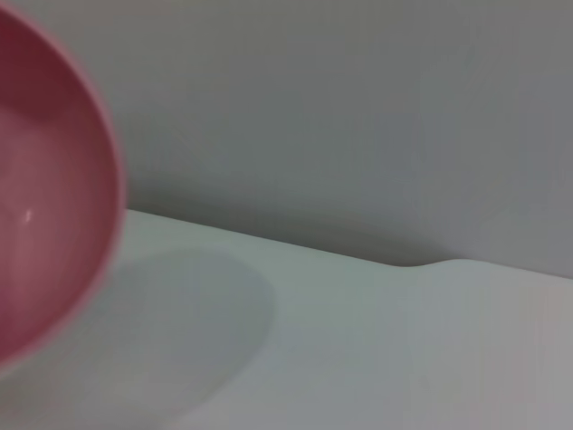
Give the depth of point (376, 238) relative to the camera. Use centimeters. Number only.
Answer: 44.4
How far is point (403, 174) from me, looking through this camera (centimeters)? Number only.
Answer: 39.3
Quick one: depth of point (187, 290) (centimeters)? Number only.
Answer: 41.2
